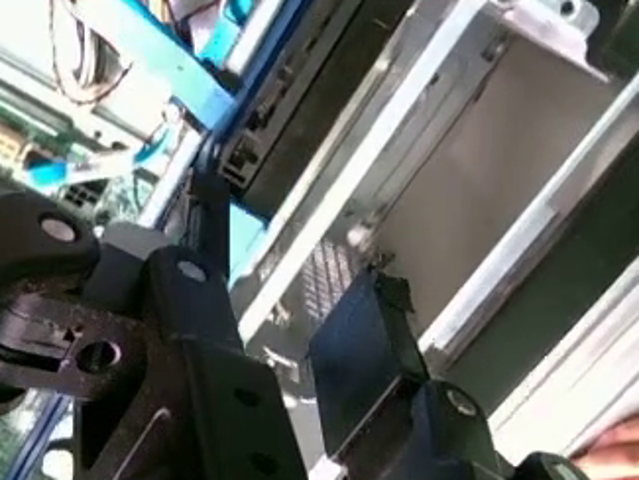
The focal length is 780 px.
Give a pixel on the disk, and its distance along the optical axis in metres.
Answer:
[303,61], 0.192 metres

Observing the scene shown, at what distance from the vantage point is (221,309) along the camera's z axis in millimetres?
107

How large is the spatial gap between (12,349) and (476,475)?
2.43 inches

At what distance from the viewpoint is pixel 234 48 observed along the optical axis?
0.642 ft

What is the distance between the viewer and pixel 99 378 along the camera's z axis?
107 millimetres

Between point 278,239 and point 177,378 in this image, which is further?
point 278,239

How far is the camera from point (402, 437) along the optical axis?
0.121 m

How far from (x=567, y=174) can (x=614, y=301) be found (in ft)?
0.753

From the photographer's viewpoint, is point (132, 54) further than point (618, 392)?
No

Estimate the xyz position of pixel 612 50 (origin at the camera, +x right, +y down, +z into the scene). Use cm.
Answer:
(6.3, -4.0, 17.9)

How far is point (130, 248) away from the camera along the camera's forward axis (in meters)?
0.117

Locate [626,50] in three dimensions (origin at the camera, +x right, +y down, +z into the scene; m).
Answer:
(0.066, -0.040, 0.179)

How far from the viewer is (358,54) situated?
0.628ft

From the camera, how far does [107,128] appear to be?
1.114ft

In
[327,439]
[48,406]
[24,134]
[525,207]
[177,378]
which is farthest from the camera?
[48,406]

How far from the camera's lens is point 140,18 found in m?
0.153

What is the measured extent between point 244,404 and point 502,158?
0.653 feet

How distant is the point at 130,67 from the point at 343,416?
24.0 cm
